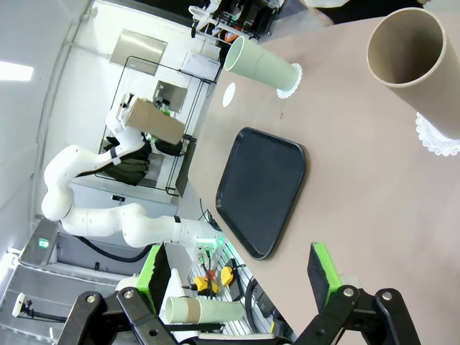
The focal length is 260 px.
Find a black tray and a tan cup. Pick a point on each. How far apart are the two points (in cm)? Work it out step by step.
Black tray: pixel (266, 168), depth ~ 60.7 cm
Tan cup: pixel (412, 59), depth ~ 21.4 cm
Difference in the image plane ~ 15.7 cm
Depth difference = 60.7 - 21.4 = 39.3 cm
Straight-line distance = sqrt(difference in the image plane**2 + depth difference**2) = sqrt(15.7**2 + 39.3**2) = 42.3 cm
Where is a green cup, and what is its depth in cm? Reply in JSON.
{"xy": [248, 60], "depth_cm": 50.9}
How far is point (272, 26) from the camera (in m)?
2.66
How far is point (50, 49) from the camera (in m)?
2.74
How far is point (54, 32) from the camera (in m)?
2.62
